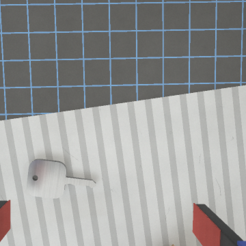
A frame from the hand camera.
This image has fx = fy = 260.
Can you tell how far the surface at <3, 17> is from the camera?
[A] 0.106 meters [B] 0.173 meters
[B] 0.173 meters
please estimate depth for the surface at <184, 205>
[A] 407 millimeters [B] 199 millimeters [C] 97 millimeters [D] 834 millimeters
[B] 199 millimeters
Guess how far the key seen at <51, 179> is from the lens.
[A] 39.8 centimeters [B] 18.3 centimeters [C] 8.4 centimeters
[B] 18.3 centimeters
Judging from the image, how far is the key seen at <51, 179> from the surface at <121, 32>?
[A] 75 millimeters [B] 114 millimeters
[B] 114 millimeters
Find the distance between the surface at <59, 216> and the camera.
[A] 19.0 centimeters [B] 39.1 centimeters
[A] 19.0 centimeters
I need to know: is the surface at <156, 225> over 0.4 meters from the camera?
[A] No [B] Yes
[A] No
